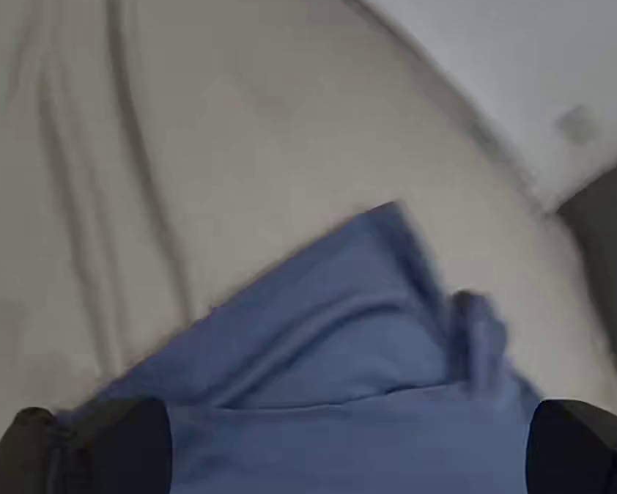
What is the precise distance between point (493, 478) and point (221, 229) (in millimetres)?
450

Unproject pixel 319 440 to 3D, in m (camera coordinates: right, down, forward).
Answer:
(0.007, 0.166, 0.335)

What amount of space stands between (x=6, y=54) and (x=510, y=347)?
82.8 centimetres

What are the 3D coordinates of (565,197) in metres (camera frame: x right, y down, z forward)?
(1.052, -0.192, 1.485)

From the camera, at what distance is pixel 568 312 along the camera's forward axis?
3.296ft

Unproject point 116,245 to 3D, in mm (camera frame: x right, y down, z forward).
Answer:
(-153, 1, 311)

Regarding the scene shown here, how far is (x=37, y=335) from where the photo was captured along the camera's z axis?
0.792ft

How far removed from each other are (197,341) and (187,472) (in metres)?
0.099

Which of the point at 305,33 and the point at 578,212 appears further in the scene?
the point at 578,212

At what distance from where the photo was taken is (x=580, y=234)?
4.367 feet

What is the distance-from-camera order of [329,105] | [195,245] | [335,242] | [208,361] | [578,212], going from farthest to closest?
[578,212] > [329,105] > [335,242] > [195,245] > [208,361]

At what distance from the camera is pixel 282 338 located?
0.360 m

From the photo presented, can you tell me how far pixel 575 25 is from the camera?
1008 mm

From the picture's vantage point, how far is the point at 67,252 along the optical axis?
28.2 centimetres

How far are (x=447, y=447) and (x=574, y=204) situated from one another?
1.389 meters

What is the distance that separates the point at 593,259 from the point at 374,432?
126.3 centimetres

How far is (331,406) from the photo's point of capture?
36.1cm

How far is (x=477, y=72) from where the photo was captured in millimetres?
1212

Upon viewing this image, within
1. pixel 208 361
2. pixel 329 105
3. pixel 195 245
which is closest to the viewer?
pixel 208 361

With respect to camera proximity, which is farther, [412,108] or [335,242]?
[412,108]

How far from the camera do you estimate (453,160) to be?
38.16 inches

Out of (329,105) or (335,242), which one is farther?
(329,105)

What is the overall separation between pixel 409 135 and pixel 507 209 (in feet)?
1.392
